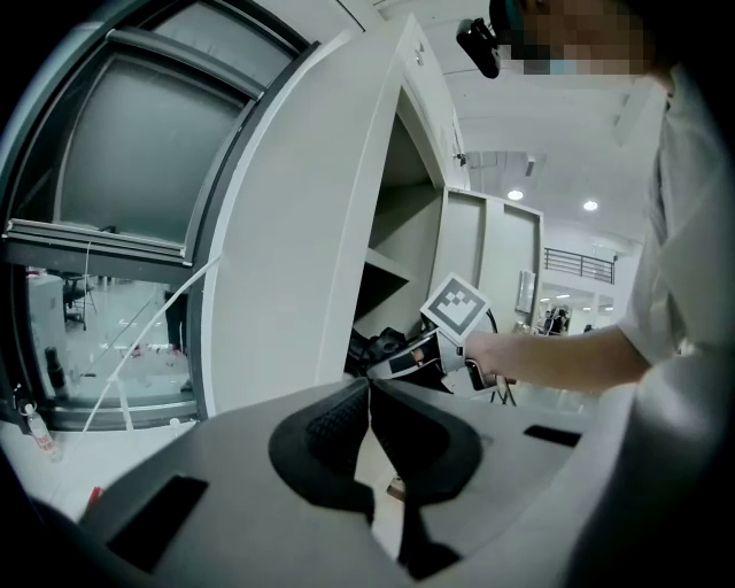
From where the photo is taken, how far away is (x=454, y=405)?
0.07 metres

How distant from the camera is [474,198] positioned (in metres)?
0.33

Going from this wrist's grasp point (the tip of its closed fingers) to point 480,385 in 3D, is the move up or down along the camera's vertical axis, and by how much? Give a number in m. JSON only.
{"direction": "down", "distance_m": 0.071}

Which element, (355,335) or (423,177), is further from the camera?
(423,177)

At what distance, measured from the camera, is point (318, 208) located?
0.402 ft

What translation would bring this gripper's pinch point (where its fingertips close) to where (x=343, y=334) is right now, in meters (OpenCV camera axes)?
(-0.028, -0.020, 0.025)

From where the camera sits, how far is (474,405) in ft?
0.20

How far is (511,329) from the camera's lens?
0.32 metres

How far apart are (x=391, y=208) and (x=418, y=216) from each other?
0.09 metres

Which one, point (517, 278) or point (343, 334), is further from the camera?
point (517, 278)

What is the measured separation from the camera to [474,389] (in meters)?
0.19

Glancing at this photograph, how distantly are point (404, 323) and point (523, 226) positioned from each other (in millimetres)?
368

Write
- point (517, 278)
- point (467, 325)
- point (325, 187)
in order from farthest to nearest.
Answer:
point (517, 278) > point (467, 325) > point (325, 187)

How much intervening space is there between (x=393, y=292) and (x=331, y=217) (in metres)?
0.31

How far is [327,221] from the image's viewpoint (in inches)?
4.69

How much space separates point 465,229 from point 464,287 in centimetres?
22.1

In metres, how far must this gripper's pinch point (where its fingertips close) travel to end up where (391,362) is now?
0.12

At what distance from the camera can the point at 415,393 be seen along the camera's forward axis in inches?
3.30

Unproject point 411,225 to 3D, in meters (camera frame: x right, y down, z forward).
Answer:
(0.105, -0.164, 0.401)

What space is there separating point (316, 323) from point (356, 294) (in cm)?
4.0

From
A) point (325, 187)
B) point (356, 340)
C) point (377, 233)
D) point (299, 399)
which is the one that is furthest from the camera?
point (377, 233)

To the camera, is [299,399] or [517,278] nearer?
[299,399]

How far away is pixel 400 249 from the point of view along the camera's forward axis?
41.4cm

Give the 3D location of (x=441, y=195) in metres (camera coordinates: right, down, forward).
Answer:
(0.171, -0.228, 0.358)

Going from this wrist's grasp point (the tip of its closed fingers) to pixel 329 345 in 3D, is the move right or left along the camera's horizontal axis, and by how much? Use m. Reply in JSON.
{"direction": "left", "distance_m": 0.037}

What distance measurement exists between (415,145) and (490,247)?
0.841ft

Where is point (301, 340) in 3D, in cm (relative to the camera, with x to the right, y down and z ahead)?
(-5.0, 3.5, 12.1)
